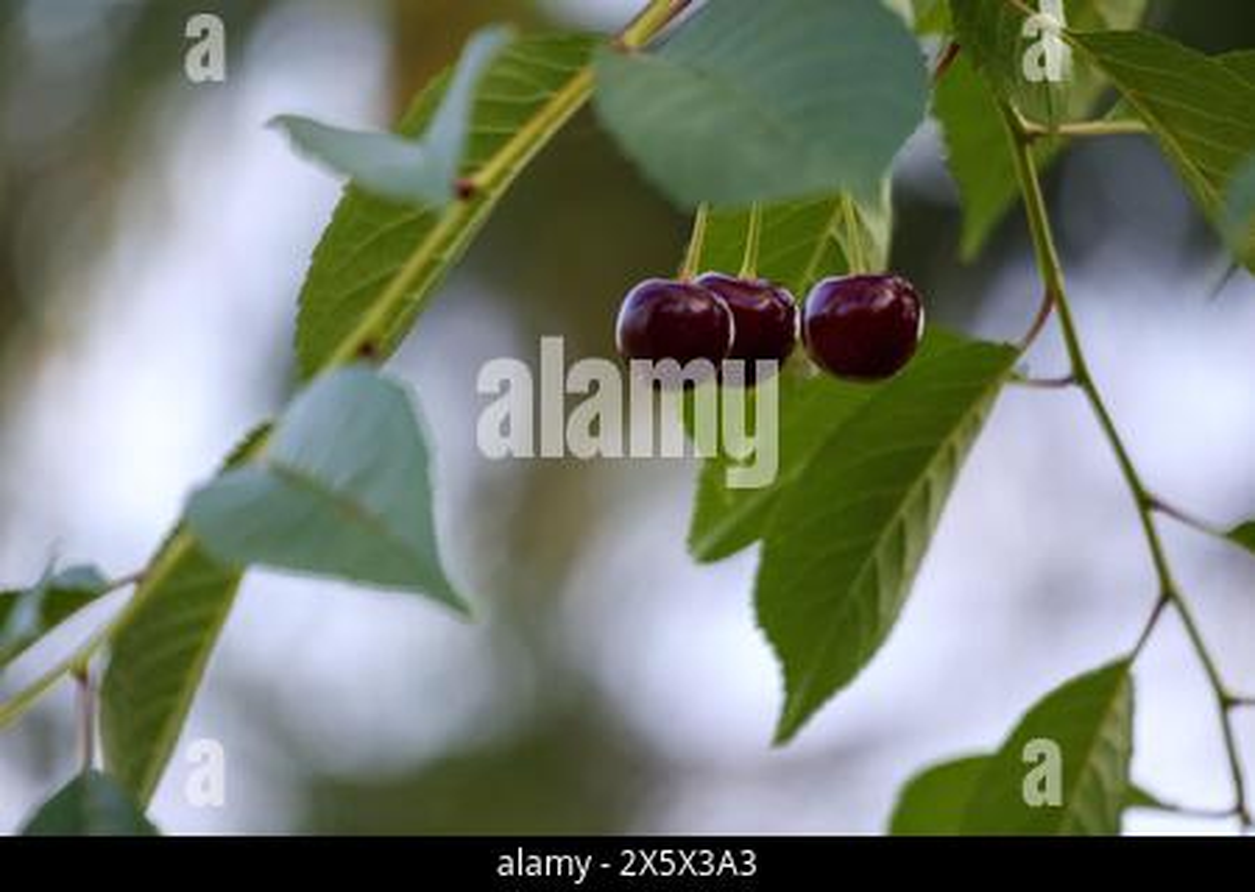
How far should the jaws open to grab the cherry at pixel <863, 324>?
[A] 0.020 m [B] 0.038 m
A
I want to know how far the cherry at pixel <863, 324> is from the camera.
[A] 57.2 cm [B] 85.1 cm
A
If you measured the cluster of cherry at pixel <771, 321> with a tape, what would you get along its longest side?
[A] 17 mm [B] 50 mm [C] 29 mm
B
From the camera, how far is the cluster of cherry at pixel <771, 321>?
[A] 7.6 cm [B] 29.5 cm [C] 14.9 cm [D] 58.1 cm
D
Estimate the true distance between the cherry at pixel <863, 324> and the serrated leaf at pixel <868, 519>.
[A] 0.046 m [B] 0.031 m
A
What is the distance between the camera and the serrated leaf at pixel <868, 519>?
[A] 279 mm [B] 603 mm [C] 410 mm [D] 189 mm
B
